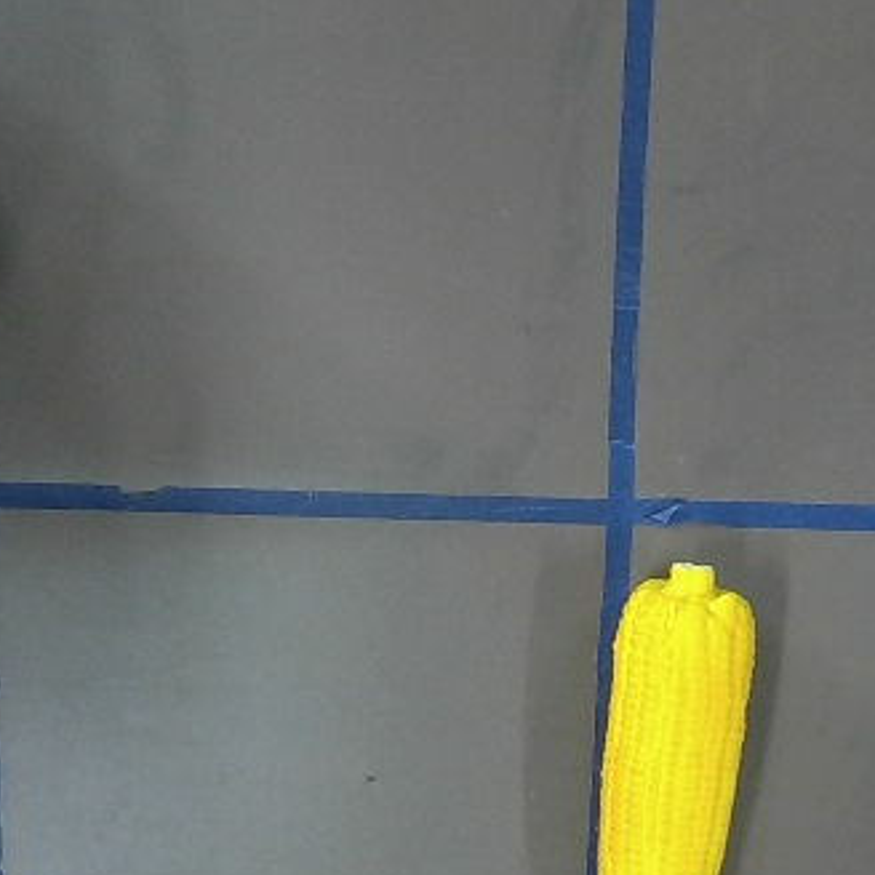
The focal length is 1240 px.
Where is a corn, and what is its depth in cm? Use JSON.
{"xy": [686, 636], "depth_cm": 43.2}
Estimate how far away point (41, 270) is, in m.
0.451
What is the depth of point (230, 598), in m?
0.472
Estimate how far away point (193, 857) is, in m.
0.491
